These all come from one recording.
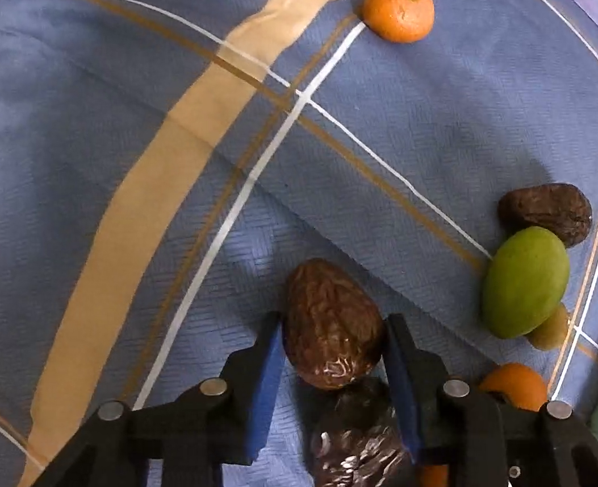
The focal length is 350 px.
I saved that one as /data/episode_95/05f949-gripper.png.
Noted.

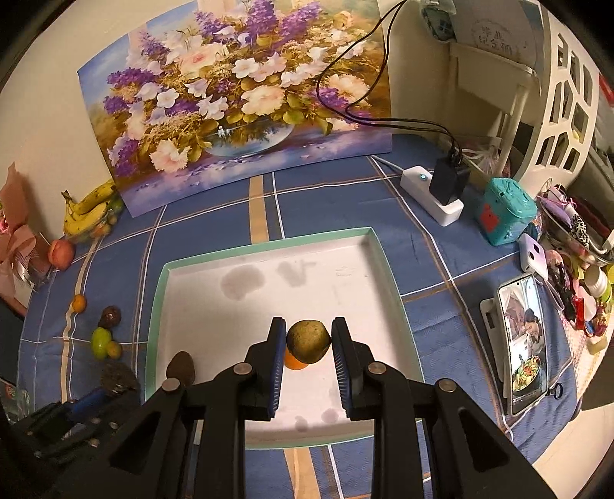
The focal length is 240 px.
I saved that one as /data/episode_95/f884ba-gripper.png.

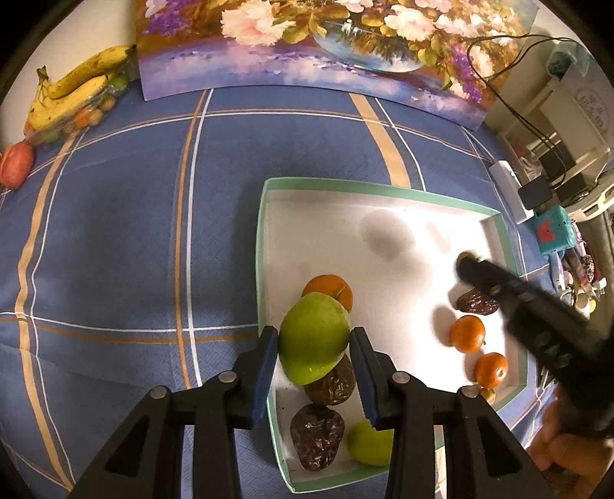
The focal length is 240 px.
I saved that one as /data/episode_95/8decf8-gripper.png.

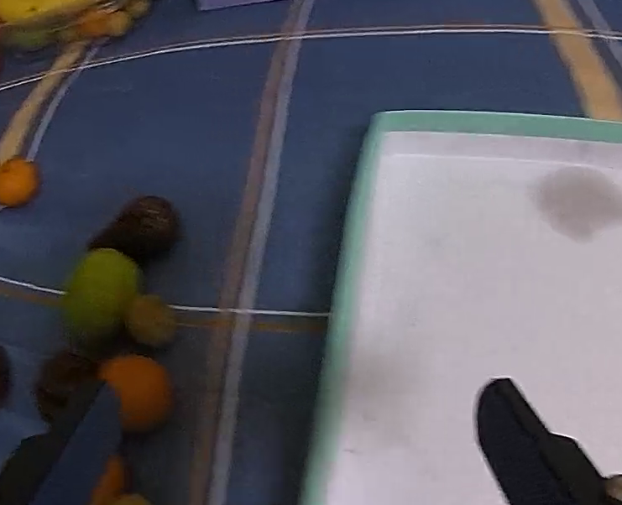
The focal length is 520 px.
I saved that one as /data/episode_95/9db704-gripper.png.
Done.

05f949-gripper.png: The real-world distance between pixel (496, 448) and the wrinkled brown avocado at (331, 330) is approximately 2.4 in.
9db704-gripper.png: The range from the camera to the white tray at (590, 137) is 9.5 in.
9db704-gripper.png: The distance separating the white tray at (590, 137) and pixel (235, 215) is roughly 7.8 in.
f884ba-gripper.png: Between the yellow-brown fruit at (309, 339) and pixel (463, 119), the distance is 24.6 in.
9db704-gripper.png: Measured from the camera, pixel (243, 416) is 8.5 in away.
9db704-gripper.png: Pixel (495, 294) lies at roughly 8.7 in from the camera.
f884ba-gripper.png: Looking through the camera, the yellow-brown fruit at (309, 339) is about 4.4 in away.
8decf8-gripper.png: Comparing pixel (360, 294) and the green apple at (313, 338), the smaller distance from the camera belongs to the green apple at (313, 338).
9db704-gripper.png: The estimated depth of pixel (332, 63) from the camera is 13.0 in.
